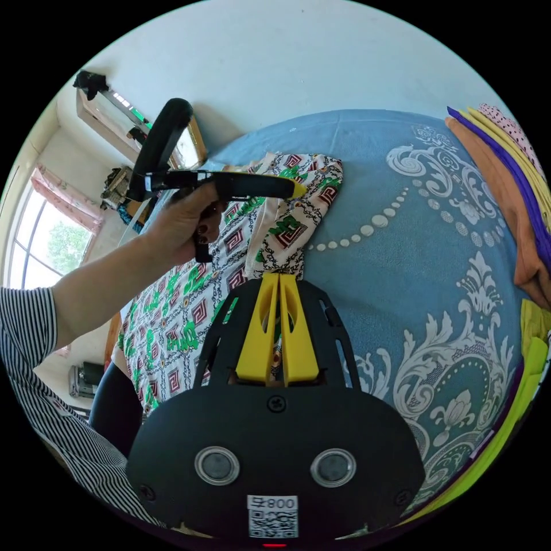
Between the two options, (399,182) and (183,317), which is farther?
(183,317)

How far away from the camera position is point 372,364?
0.155m

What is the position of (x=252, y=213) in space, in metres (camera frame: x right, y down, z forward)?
(-0.062, -0.164, 0.367)

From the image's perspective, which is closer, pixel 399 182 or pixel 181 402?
pixel 181 402

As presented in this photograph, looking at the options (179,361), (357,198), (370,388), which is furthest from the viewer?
(179,361)

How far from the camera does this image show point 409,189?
20.3 centimetres

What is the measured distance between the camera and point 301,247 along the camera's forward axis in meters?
0.252

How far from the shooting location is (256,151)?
51.8cm

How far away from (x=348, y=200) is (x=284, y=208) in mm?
126

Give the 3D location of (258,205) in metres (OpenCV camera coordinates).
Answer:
(-0.047, -0.187, 0.371)

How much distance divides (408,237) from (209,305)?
1.217 feet

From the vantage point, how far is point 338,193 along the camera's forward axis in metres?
0.270

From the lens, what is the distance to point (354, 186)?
0.847 ft

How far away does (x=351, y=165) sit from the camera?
0.919 ft

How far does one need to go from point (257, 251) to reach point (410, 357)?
279 mm

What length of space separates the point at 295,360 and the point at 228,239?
0.353 meters

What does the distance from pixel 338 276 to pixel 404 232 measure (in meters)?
0.124

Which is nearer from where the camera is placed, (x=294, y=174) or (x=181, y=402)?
(x=181, y=402)

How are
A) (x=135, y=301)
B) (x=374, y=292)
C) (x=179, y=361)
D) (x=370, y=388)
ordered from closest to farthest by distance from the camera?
(x=370, y=388) → (x=374, y=292) → (x=179, y=361) → (x=135, y=301)

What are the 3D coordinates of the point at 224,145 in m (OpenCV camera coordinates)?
(-0.362, -0.912, 0.825)

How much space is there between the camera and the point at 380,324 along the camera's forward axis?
0.550 feet

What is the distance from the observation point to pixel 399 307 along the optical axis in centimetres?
16.3

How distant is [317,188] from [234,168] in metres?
0.418
